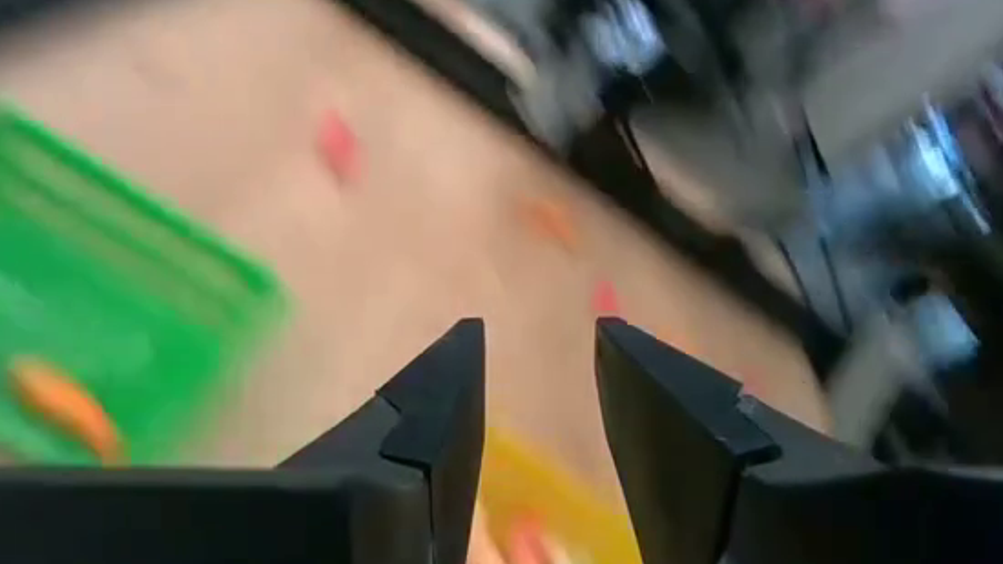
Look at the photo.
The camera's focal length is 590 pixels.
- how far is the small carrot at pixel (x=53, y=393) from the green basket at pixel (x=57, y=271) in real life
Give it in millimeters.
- About 63 mm
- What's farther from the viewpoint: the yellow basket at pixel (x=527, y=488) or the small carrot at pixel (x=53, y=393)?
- The yellow basket
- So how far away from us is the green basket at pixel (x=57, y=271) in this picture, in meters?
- About 0.278 m
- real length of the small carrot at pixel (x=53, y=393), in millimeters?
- About 58 mm
